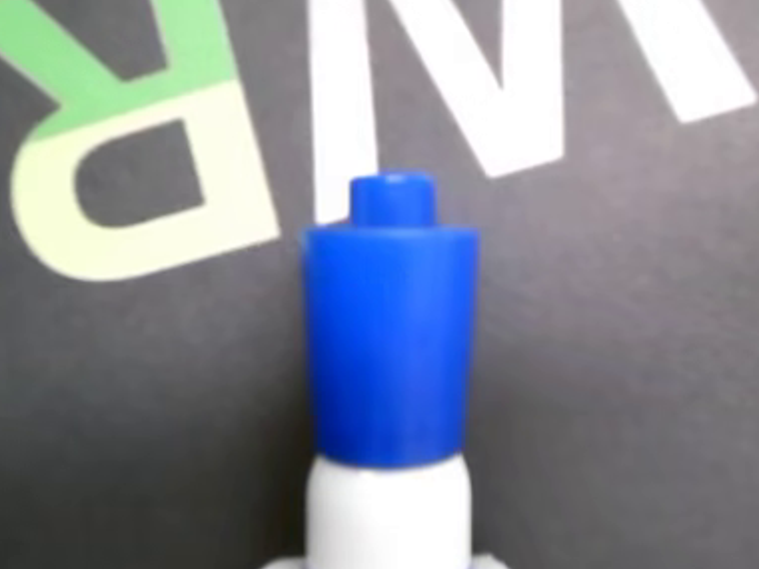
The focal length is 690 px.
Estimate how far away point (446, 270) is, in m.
0.060
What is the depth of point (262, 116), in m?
0.081
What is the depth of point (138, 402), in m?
0.085
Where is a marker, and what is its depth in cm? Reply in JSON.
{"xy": [392, 274], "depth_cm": 5.9}
